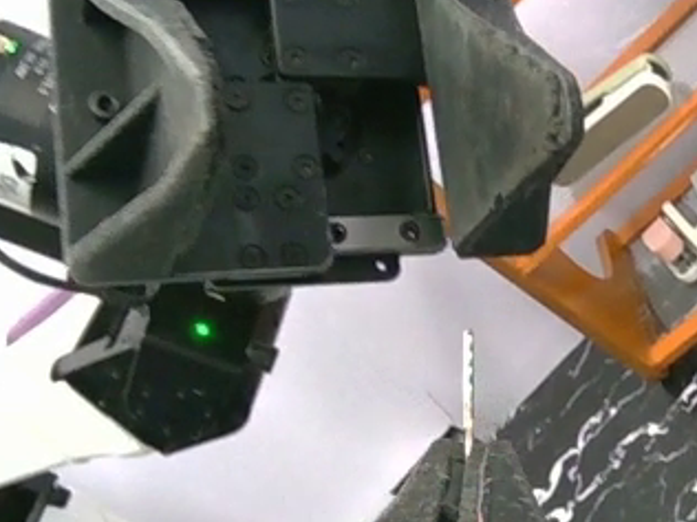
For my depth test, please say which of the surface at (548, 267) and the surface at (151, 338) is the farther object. the surface at (548, 267)
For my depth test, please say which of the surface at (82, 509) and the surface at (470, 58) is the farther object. the surface at (82, 509)
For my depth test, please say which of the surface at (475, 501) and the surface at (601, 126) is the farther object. the surface at (601, 126)
